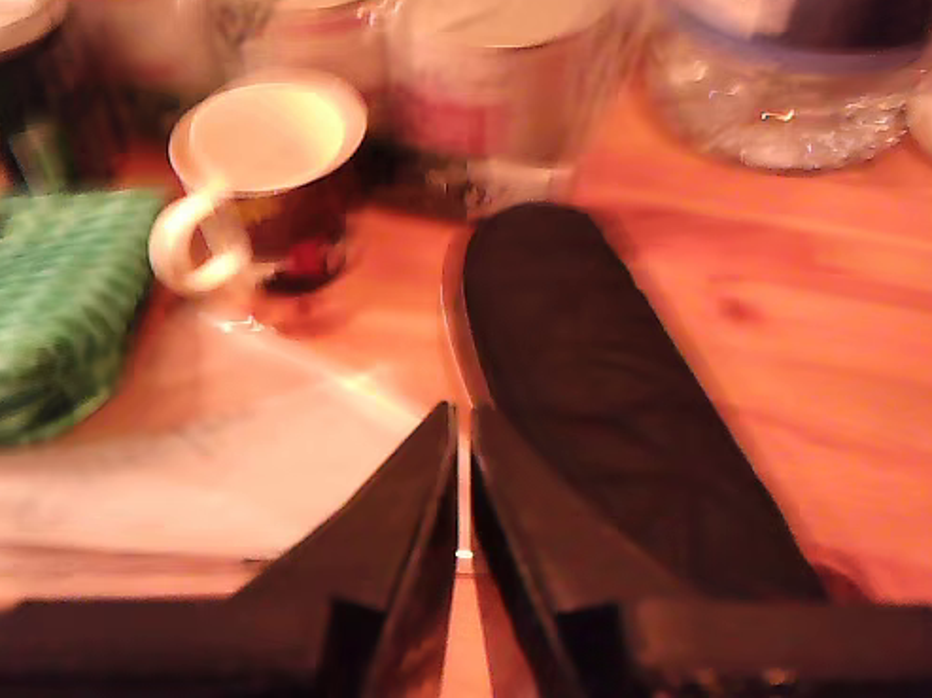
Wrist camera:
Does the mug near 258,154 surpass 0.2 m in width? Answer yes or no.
no
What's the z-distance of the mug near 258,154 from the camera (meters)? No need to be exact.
0.42 m
